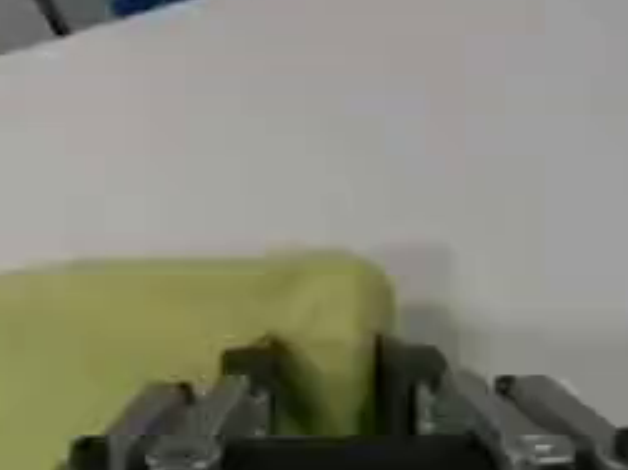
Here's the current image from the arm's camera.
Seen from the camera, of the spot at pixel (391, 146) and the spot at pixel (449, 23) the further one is the spot at pixel (449, 23).
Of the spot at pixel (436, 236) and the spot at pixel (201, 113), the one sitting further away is the spot at pixel (201, 113).
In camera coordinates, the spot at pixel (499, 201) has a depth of 27.6 centimeters.
